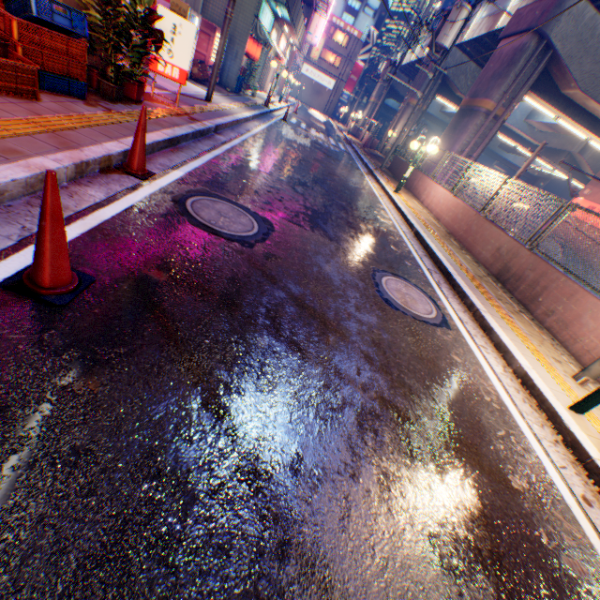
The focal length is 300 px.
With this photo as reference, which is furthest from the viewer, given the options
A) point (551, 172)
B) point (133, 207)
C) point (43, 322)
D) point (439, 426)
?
point (551, 172)

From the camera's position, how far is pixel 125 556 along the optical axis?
131 centimetres

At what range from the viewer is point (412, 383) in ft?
10.5

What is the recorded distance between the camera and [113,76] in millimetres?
5426

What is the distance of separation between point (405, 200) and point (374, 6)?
275ft

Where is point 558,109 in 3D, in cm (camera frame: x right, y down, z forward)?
(1345, -994, 1562)

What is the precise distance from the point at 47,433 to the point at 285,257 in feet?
10.3

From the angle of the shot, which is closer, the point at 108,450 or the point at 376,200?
the point at 108,450

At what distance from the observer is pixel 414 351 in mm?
3748

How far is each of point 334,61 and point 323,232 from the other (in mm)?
61426

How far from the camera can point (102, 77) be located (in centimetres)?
543

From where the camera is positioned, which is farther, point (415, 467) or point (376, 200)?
point (376, 200)

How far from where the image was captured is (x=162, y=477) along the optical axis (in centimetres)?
159

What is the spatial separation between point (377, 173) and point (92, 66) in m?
13.2

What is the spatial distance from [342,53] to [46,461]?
216ft

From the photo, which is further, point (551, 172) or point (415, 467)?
point (551, 172)

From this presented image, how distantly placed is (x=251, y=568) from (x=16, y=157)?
12.8 feet

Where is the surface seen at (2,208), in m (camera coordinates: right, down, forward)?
(-2.52, -0.77, 2.54)

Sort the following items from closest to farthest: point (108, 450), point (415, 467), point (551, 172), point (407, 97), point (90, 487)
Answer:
point (90, 487) → point (108, 450) → point (415, 467) → point (407, 97) → point (551, 172)

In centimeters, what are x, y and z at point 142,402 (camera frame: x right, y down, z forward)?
(-97, 63, 184)

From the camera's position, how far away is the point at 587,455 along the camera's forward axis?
10.7 ft

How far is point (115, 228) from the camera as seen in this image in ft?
9.97

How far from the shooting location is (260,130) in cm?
1150
